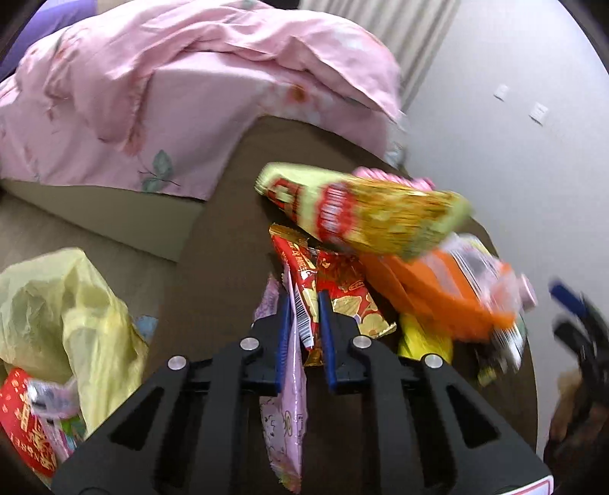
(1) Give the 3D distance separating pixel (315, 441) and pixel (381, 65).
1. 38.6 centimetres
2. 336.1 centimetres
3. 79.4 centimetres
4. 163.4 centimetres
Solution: 1
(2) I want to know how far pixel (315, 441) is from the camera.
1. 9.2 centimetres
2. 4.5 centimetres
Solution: 1
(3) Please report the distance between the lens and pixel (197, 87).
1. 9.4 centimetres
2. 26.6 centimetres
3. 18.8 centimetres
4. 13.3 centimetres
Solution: 2
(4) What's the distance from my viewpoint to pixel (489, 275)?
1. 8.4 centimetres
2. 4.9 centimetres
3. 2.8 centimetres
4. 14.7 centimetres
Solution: 4
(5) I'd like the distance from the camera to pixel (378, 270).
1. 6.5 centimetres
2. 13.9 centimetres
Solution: 2
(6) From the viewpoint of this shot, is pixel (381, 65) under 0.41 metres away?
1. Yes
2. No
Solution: 1
